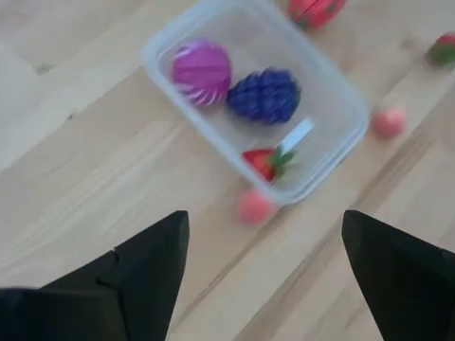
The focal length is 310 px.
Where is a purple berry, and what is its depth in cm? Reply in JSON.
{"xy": [263, 97], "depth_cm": 25.6}
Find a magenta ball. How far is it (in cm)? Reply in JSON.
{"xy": [199, 70], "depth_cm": 24.6}
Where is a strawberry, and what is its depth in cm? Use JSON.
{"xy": [266, 162], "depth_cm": 25.8}
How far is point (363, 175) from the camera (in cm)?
30.8
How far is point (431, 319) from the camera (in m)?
0.065
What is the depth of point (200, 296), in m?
0.260
